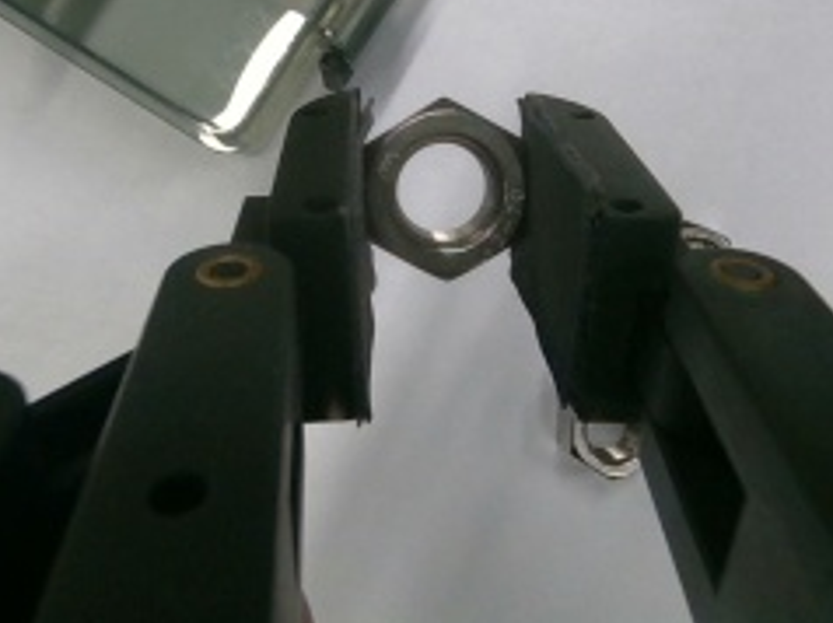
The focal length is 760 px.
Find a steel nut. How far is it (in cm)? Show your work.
Pixel: (446, 253)
Endpoints: (365, 150), (515, 225)
Apparent size = sqrt((515 - 365)**2 + (225 - 150)**2) = 168 px
Real size ~ 2.2 cm
Depth = focal length * real size / apparent size = 760 * 2.2 / 168 = 10.0 cm
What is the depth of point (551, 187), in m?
0.10
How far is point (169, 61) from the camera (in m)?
0.18
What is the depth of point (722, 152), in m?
0.19
